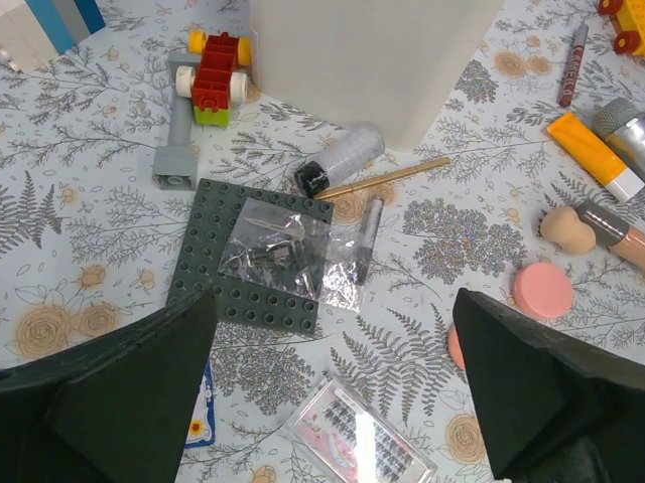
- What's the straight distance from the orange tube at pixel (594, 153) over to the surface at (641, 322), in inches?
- 7.3 inches.
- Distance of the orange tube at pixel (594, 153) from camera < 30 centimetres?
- No.
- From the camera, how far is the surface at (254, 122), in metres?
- 0.448 metres.
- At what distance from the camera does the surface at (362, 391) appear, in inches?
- 14.5 inches.
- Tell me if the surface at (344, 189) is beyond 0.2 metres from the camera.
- Yes.
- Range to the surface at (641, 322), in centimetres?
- 42.1 centimetres.
